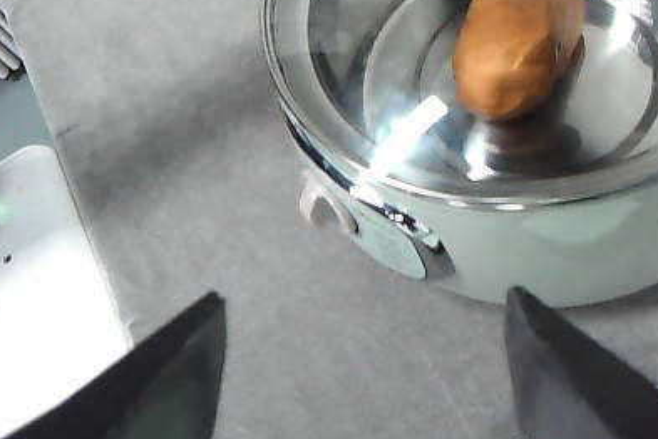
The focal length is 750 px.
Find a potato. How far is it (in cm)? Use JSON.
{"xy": [521, 34], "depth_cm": 36.1}
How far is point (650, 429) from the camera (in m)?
0.082
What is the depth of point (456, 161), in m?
0.415
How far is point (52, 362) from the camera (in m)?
0.455
